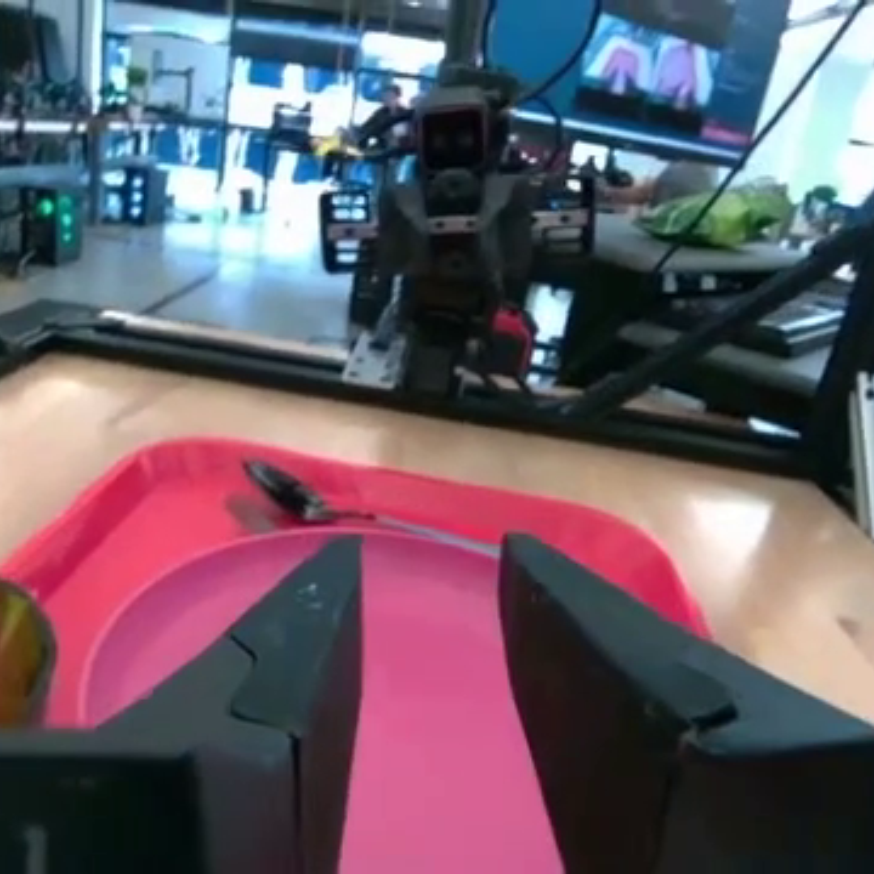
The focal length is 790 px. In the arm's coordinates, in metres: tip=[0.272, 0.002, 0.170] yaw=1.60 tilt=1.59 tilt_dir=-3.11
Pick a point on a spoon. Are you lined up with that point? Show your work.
Spoon: pixel (294, 498)
Where the gripper would land, going straight down: below the image
Gap right in the image ≈ -0.027 m
Gap up in the image ≈ 0.376 m
Image right, in the arm's axes = (cos(yaw), sin(yaw)) = (cos(1.60), sin(1.60)) = (-0.029, 1.000)
Image up, in the arm's axes = (-sin(yaw), cos(yaw)) = (-1.000, -0.029)
Move = gap right × image right + gap up × image up = -0.027 × (-0.029, 1.000) + 0.376 × (-1.000, -0.029) = (-0.375, -0.038) m
Goal = tip + move = (0.272, 0.002) + (-0.375, -0.038) = (-0.103, -0.036) m
Length of the move = √((-0.375)² + (-0.038)²) = 0.377 m
Lined up (within 0.02 m)? 0.377 ≥ 0.02, so no
